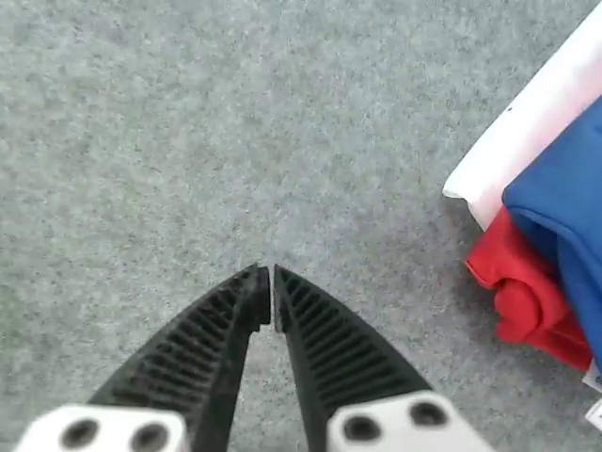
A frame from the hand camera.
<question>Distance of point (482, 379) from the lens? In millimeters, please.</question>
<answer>218 mm.</answer>
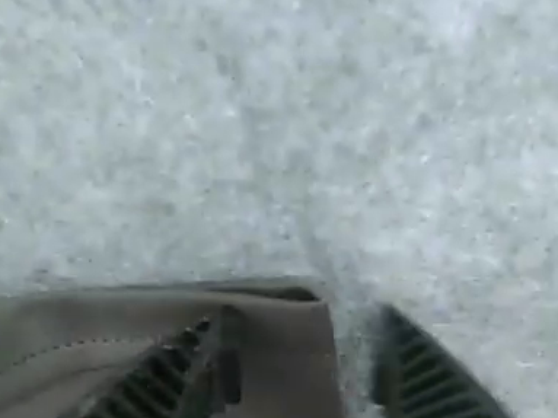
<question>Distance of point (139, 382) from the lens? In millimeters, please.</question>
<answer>107 mm.</answer>
